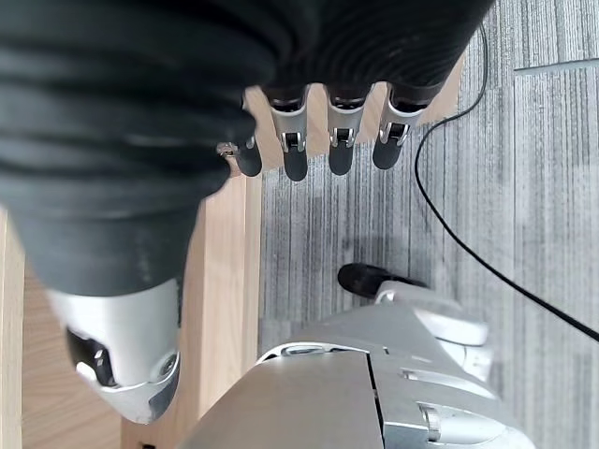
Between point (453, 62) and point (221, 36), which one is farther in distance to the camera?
point (453, 62)

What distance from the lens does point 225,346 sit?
659mm

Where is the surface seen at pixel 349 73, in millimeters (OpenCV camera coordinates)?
(15, -37, 67)

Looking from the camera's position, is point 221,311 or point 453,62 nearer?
point 453,62

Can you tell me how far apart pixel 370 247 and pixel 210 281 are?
1.197 feet

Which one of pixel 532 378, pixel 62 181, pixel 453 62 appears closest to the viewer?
pixel 62 181

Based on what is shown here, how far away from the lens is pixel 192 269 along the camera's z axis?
2.293 feet

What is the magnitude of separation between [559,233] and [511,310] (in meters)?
0.15

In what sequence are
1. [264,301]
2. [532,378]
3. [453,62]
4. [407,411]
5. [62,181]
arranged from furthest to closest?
[264,301] → [532,378] → [407,411] → [453,62] → [62,181]

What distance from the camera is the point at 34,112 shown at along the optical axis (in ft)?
0.12

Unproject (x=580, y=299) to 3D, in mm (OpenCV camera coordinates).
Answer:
(495, 101, 487)

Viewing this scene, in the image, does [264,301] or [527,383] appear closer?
[527,383]

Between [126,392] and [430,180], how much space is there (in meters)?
0.62

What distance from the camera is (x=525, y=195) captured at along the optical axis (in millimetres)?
525

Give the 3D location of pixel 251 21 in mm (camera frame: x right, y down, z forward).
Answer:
(-5, -31, 43)

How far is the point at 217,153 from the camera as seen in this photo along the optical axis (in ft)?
0.20

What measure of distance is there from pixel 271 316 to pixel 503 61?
689mm

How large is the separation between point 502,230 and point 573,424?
0.34 m

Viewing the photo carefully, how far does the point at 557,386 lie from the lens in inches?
19.33

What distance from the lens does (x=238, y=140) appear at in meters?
0.07

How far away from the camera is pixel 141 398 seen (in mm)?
80

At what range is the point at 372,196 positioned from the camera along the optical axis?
62.1cm

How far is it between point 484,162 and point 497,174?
32 millimetres
